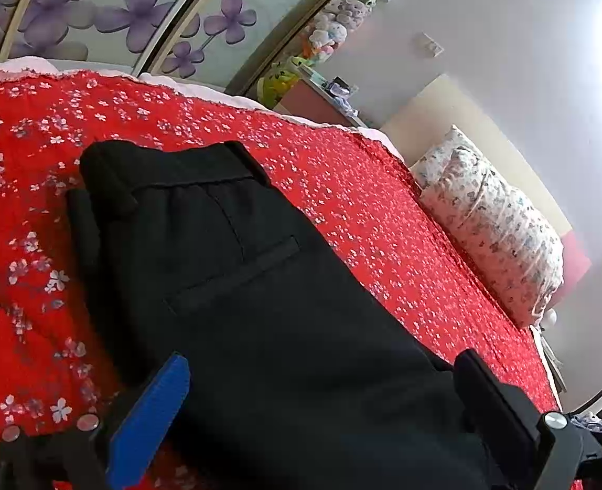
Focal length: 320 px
What distance separates point [319, 19] from the camera?
153cm or so.
What distance separates point [310, 4] from the camera?
156cm or so.
What distance separates point [203, 208] from the camera?
18cm or so.
What distance separates point [477, 367] from the camera?
8cm or so.
What distance separates point [305, 116] from the camera?
157cm or so.
What distance separates point [325, 122] from the camera?
151cm or so.
